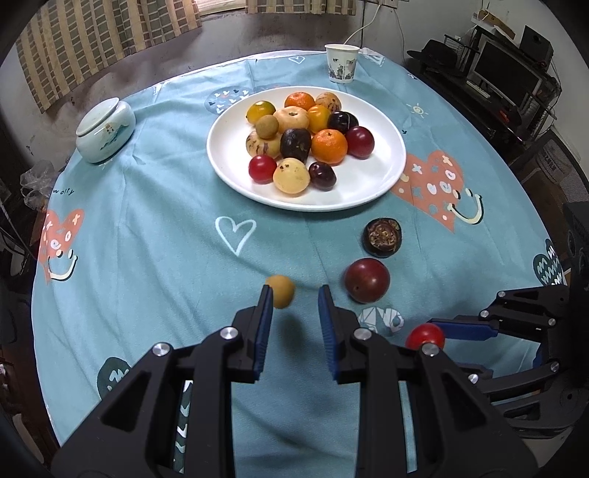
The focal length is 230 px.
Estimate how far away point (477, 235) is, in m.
0.23
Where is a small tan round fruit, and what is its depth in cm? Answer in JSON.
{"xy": [282, 291], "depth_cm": 16.3}
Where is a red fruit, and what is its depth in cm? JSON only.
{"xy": [425, 336], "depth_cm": 12.4}
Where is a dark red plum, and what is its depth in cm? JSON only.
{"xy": [366, 280], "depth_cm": 17.5}
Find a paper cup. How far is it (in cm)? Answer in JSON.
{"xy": [341, 62], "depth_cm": 35.0}
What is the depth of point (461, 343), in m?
0.17
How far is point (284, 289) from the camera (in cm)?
16.4
